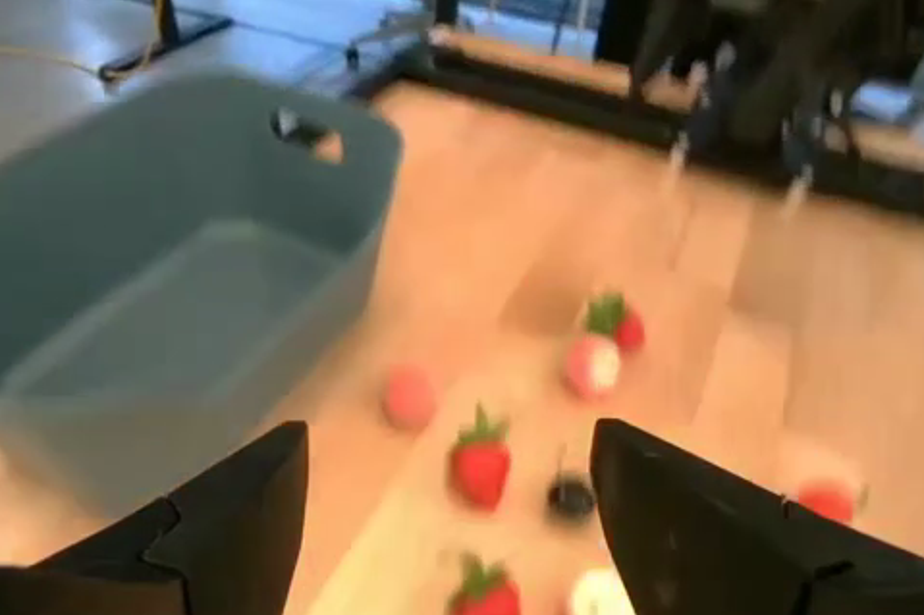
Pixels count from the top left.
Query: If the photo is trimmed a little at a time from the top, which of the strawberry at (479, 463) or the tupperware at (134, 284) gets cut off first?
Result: The tupperware.
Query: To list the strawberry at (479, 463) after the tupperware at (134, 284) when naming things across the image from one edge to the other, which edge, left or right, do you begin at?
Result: Left.
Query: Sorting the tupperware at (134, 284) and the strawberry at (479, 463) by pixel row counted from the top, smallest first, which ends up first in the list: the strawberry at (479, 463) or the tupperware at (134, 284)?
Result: The tupperware.
